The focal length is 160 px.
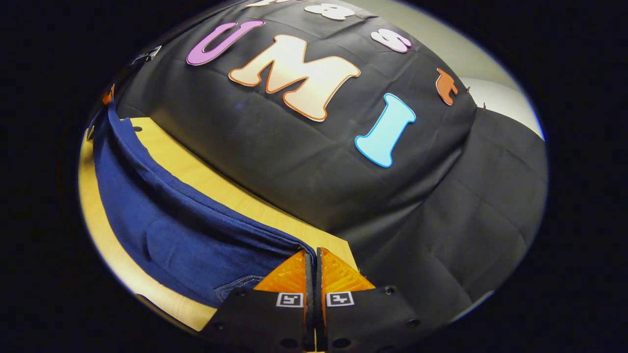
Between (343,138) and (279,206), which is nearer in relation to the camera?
(343,138)

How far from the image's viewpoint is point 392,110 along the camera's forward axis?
46.3 centimetres

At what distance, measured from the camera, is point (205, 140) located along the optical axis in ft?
1.41

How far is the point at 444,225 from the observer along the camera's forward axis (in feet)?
1.68

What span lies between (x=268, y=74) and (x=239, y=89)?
102 mm

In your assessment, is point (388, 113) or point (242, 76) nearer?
point (242, 76)

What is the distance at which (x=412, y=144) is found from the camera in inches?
20.27

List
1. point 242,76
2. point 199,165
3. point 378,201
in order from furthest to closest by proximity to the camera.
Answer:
point 378,201 → point 199,165 → point 242,76

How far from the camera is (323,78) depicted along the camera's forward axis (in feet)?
1.29

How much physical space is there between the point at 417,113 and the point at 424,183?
357mm

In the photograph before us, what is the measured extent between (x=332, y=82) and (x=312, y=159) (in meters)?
0.29

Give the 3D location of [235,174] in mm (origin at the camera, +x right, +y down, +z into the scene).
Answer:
(-274, -21, 492)

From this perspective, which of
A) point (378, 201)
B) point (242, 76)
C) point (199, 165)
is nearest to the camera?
point (242, 76)

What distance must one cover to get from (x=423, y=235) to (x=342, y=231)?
40.8 cm

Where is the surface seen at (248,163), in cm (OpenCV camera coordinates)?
(-21.2, -6.1, 47.4)

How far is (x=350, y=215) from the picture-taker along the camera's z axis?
60.7cm

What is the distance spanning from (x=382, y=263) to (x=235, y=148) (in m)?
0.88

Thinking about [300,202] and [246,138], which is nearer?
[246,138]

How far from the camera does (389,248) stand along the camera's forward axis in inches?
26.47

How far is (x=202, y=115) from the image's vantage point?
38.4cm

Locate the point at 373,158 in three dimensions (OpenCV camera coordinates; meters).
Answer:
(0.201, -0.084, 0.505)

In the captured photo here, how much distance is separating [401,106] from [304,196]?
1.738 feet

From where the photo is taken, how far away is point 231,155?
0.46 metres
